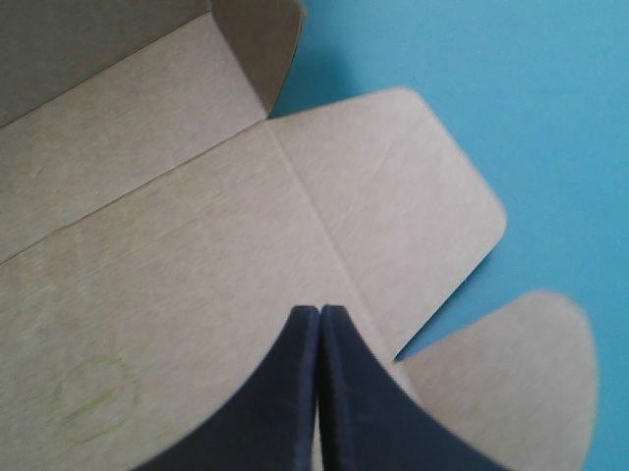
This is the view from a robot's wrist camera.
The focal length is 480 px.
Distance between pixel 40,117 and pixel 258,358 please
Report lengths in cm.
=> 26.5 centimetres.
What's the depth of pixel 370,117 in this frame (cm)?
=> 35.6 centimetres.
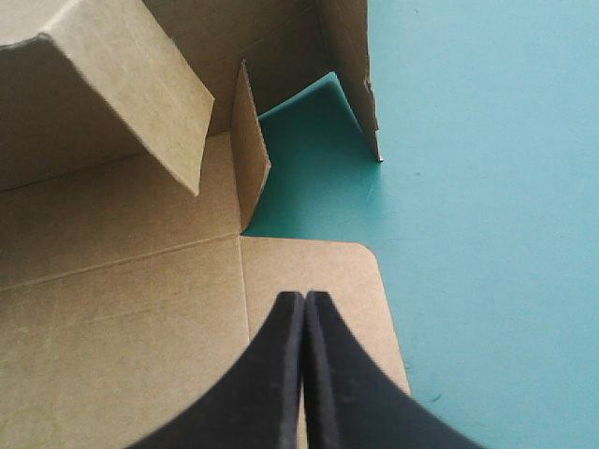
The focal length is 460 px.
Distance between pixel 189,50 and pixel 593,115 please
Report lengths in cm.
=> 29.6 centimetres.
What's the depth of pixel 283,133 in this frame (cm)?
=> 39.1 centimetres.
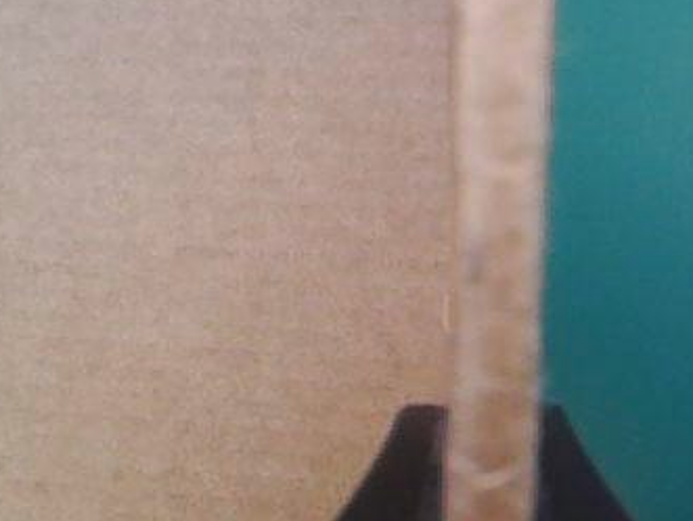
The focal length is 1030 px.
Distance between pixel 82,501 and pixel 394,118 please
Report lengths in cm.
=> 8.2 centimetres.
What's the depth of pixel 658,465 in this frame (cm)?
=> 40.8 centimetres.
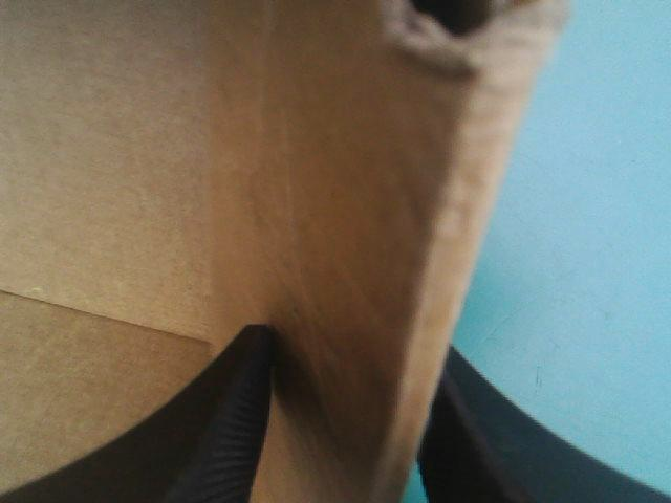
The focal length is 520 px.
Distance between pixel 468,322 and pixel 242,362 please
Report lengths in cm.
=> 13.9 centimetres.
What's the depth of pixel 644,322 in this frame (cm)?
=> 20.6 centimetres.
